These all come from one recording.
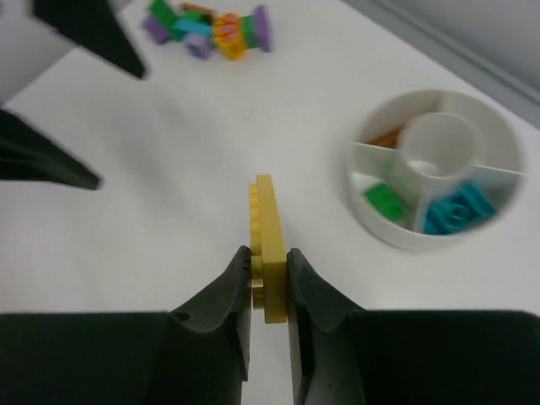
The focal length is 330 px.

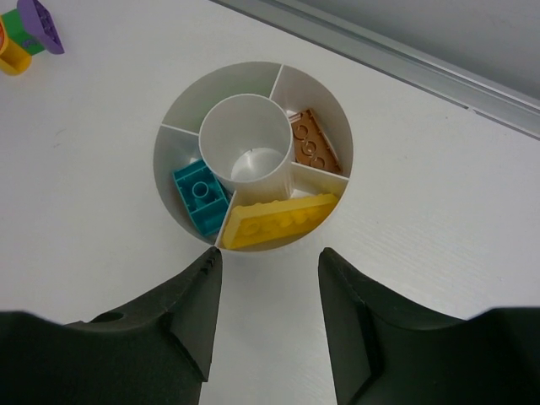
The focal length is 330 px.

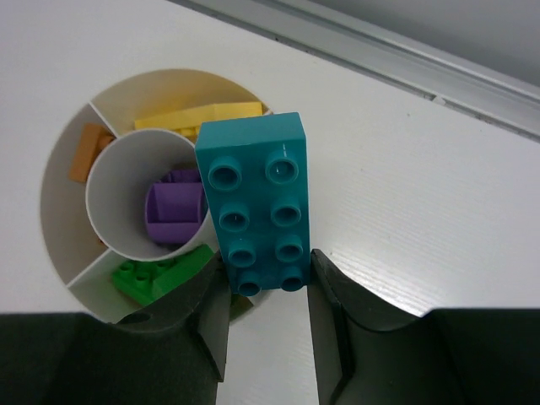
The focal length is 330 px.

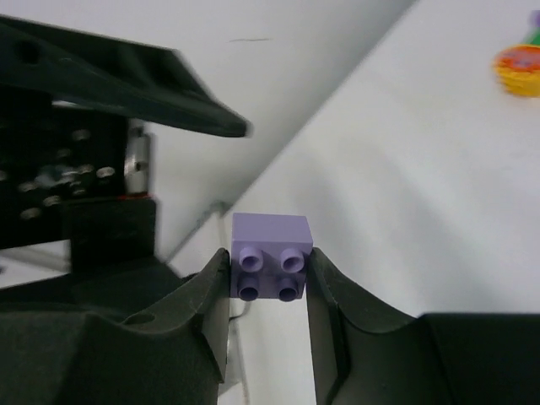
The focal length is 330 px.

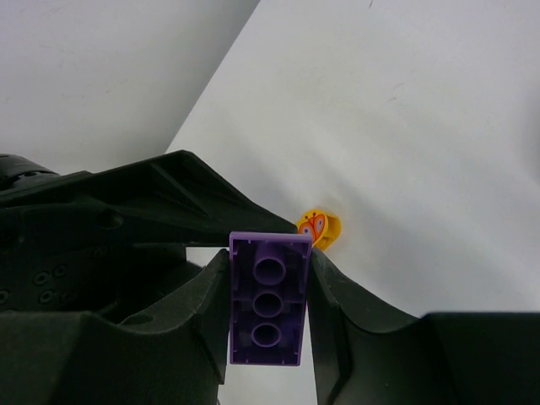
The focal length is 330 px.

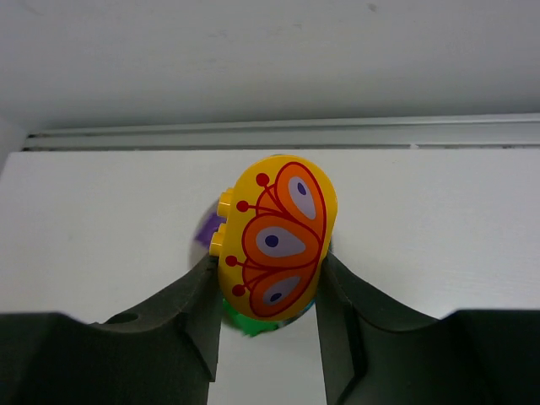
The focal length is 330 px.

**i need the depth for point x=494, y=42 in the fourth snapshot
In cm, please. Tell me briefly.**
Point x=494, y=42 in the fourth snapshot sits about 41.6 centimetres away.

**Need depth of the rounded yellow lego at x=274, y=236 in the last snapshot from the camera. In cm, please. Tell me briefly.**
Roughly 12.4 centimetres.

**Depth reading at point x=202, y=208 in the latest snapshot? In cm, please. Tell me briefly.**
About 46.4 centimetres from the camera.

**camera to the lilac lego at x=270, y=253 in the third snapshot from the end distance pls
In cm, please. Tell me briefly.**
Its depth is about 13.3 centimetres.

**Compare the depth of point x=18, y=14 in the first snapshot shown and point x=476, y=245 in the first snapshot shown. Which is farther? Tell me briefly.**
Looks like point x=18, y=14 in the first snapshot shown.

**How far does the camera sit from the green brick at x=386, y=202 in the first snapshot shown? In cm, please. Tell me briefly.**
Around 33.9 centimetres.

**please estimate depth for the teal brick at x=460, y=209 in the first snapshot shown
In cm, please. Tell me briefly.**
Estimated at 30.0 centimetres.

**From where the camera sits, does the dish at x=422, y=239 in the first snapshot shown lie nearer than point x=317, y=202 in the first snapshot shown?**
yes

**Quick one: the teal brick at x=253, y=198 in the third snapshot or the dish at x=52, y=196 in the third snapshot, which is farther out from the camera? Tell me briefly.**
The dish, by depth.

